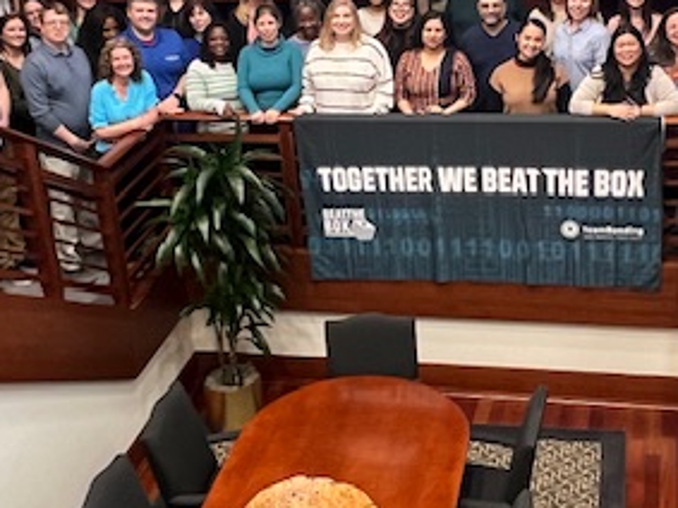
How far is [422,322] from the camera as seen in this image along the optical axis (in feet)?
21.8

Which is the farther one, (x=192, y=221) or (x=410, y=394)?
(x=192, y=221)

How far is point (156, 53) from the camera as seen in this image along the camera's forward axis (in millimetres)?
6778

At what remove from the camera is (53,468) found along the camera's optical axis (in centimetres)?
566

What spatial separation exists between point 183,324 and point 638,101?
3.01 m

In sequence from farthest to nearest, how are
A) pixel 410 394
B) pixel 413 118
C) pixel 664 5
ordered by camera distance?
pixel 664 5 > pixel 413 118 > pixel 410 394

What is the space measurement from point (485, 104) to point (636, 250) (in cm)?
114

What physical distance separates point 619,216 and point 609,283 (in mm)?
399

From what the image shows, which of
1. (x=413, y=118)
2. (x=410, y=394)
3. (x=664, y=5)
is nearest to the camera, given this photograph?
(x=410, y=394)

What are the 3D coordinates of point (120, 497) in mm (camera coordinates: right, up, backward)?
(-839, -939, -4586)

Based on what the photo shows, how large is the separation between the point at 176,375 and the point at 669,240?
9.80 ft

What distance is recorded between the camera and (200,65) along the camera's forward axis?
6560 millimetres

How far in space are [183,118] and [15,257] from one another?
119 centimetres

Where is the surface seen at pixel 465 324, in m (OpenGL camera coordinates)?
(0.74, -0.41, -6.59)

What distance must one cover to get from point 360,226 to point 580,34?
167cm

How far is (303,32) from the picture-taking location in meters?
6.66

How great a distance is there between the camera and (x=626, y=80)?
577 cm

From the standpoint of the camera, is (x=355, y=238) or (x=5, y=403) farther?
(x=355, y=238)

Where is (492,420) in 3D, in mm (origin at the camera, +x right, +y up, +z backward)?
(869, -938, -6469)

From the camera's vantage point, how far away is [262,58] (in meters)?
6.38

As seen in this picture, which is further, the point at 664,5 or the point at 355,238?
the point at 664,5

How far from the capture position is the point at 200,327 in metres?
7.06

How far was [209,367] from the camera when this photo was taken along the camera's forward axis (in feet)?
23.4
